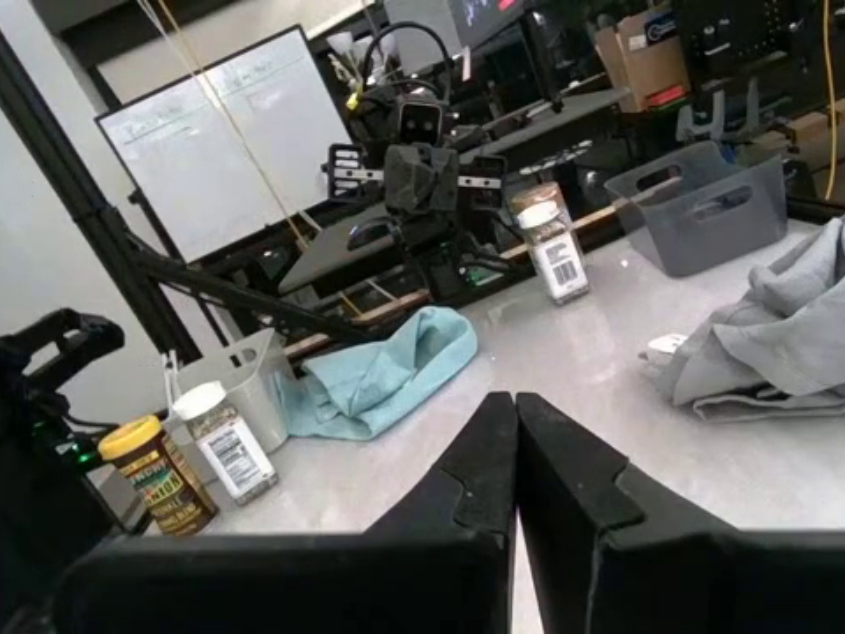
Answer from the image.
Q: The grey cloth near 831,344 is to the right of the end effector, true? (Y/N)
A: Y.
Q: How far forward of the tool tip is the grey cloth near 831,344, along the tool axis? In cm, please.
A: 17.9
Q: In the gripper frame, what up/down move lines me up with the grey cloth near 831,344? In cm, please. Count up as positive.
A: -6.2
